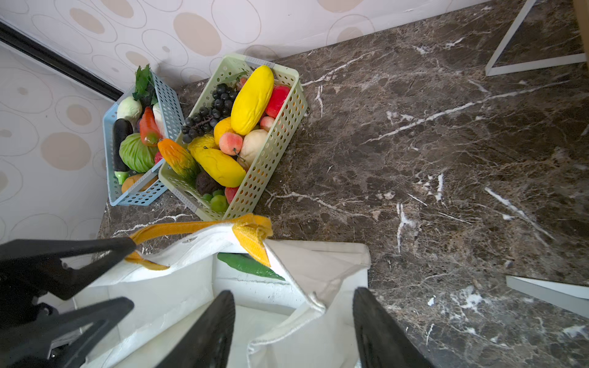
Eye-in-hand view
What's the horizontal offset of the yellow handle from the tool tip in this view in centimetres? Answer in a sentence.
My estimate is 3.4 cm to the left.

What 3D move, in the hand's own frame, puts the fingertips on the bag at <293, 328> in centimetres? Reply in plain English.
Estimate: 0.1 cm to the right, 5.4 cm down and 1.9 cm forward.

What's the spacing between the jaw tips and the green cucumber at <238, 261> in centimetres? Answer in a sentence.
It measures 32.1 cm.

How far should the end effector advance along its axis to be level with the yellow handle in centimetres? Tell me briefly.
8.0 cm in the pointing direction.

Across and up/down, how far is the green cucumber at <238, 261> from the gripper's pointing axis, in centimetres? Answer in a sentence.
The in-plane displacement from the gripper axis to the green cucumber at <238, 261> amounts to 10.1 cm to the left and 20.9 cm down.

